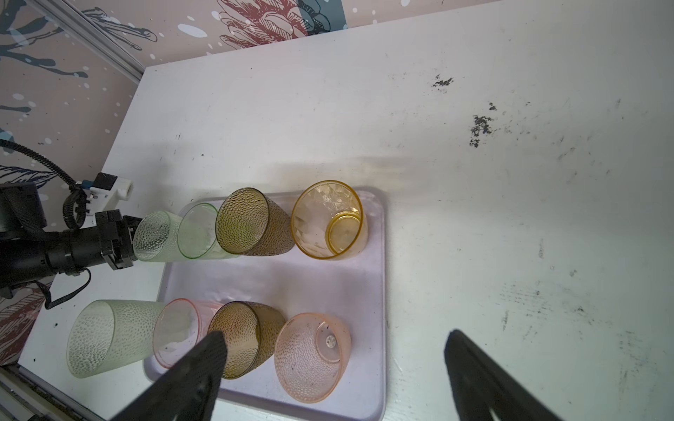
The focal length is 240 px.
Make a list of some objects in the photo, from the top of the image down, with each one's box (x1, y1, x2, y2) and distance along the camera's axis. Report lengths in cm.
white plastic tray: [158, 189, 386, 421]; 31.2 cm
brown textured cup: [208, 301, 285, 380]; 26.9 cm

